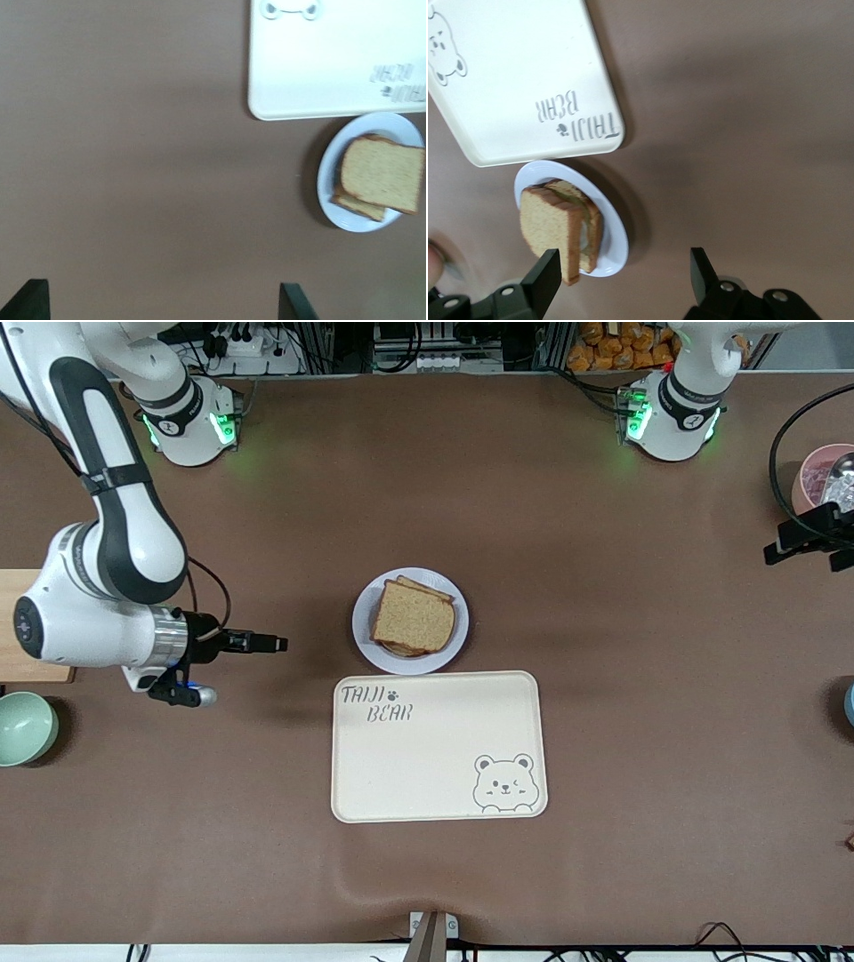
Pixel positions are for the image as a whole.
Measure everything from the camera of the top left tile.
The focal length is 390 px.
From the look of it, the plate at pixel (328, 190) is 68 cm from the camera.
From the look of it, point (15, 132) is 52 cm from the camera.
From the look of it, point (324, 174) is 67 cm from the camera.
From the look of it, point (332, 212) is 69 cm from the camera.
From the look of it, point (133, 1) is 53 cm from the camera.
From the look of it, point (69, 71) is 52 cm from the camera.
